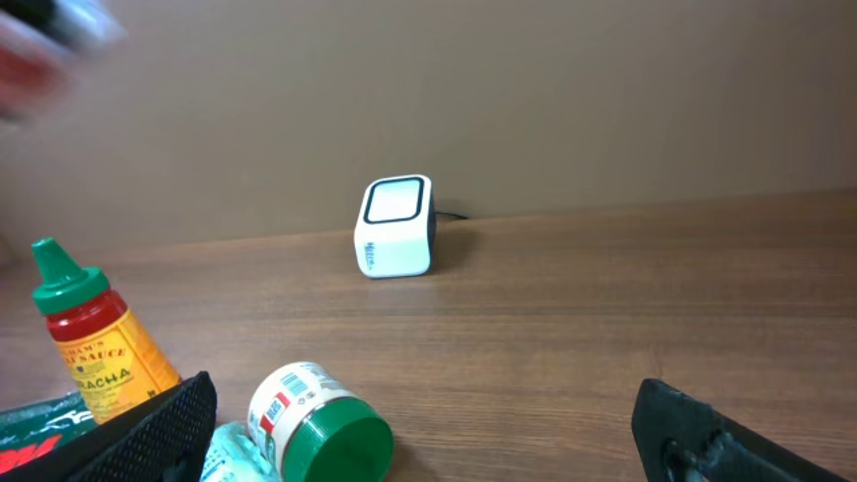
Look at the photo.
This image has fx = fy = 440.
Query: Please estimate the fingertips' distance from the green packet located at (x=40, y=426). Reply in plain English.
Result: 434 mm in a straight line.
Query: what sideways move puts the gripper in line with the small white box located at (x=394, y=232)? Reply in plain English.
Result: Approximately 38 mm to the left.
Query: if the hand moves 900 mm straight ahead, does it still fall short of the small white box located at (x=394, y=232)
Result: No
